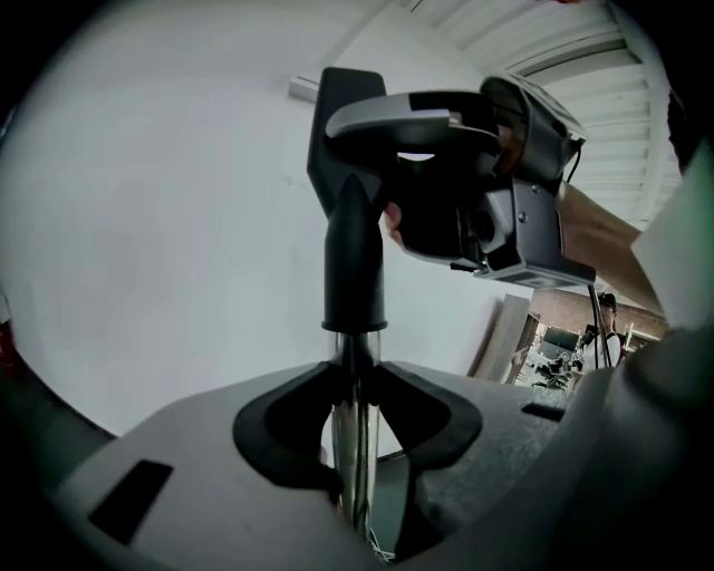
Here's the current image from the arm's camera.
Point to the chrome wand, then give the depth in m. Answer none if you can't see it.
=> (357, 379), 0.099 meters
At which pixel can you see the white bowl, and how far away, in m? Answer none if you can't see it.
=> none
